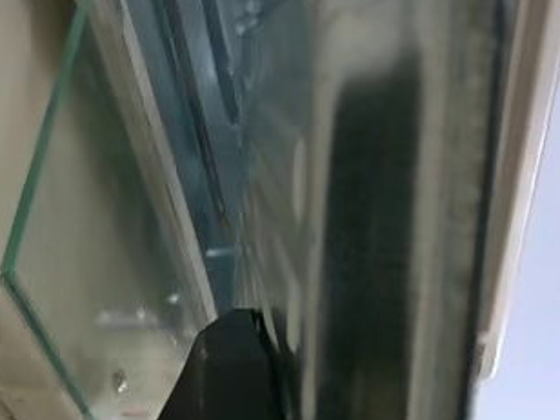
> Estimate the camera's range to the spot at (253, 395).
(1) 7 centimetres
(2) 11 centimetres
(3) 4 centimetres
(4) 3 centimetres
(1)
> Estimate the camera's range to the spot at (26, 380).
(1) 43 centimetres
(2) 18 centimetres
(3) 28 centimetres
(2)
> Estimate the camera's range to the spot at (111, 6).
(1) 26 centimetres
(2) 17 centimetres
(1)
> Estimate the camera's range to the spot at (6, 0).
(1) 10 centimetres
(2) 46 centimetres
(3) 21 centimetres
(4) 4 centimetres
(3)
